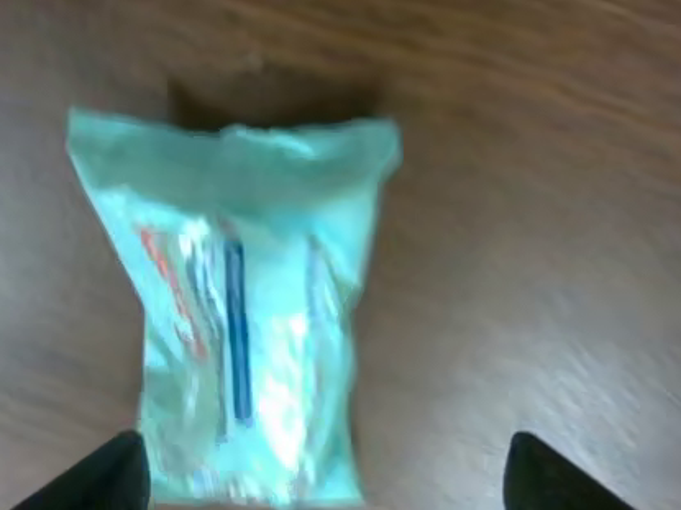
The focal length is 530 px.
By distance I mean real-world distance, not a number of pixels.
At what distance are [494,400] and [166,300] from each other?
10.4 centimetres

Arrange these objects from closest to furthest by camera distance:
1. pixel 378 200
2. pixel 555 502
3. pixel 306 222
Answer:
pixel 555 502 < pixel 306 222 < pixel 378 200

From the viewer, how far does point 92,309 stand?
0.178 meters

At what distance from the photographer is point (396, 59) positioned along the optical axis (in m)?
0.133

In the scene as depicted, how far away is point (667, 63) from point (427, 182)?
2.37 inches

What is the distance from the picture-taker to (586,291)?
5.84 inches

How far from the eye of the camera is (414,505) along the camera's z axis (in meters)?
0.189

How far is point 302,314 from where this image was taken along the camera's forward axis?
0.133 meters

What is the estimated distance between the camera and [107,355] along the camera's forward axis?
185 mm

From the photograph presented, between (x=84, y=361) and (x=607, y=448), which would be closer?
(x=607, y=448)

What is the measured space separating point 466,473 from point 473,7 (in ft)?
0.467

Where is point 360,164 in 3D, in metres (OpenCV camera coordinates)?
(0.005, -0.022, 0.130)

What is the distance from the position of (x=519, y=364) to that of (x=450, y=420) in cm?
3.0

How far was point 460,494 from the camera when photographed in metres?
0.183

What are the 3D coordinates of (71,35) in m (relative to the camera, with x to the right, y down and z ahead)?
(-0.074, -0.060, 0.143)

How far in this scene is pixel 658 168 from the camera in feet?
0.437

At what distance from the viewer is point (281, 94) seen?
14.1 centimetres

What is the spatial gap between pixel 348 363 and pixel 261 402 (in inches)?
1.19

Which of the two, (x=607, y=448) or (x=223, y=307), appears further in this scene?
(x=607, y=448)

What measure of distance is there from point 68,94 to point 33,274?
65 millimetres

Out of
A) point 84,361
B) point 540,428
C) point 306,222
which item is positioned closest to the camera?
point 306,222

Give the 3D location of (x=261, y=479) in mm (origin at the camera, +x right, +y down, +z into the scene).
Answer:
(-23, 65, 152)

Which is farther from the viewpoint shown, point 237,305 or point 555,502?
point 237,305
